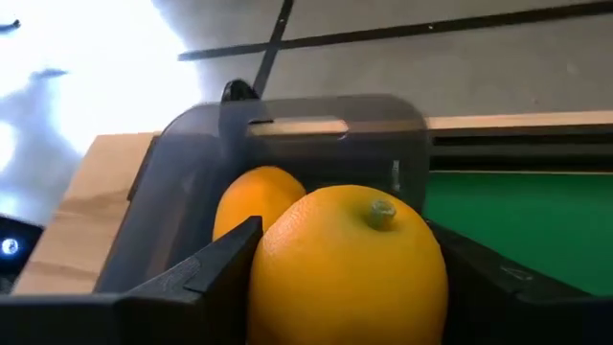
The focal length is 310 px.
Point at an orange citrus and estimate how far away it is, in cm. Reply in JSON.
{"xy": [350, 264], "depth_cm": 6.9}
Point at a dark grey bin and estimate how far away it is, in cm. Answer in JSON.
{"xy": [287, 163], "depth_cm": 20.2}
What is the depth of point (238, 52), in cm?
165.8
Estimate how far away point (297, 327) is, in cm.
6.7
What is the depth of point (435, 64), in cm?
125.2
